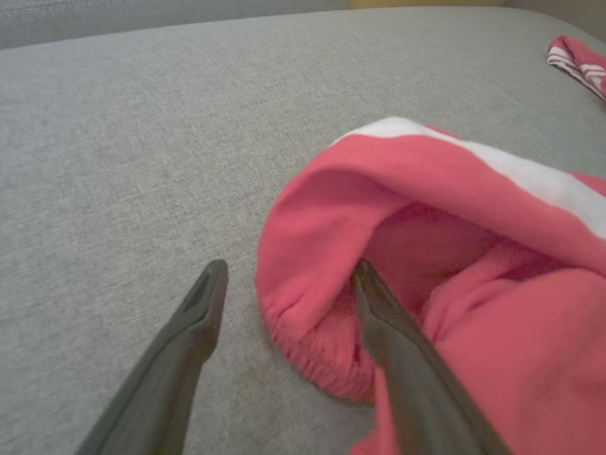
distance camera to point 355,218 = 88 millimetres
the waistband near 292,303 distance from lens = 97 millimetres
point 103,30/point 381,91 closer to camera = point 381,91
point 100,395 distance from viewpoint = 92 millimetres
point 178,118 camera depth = 167 millimetres
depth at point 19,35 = 291 millimetres
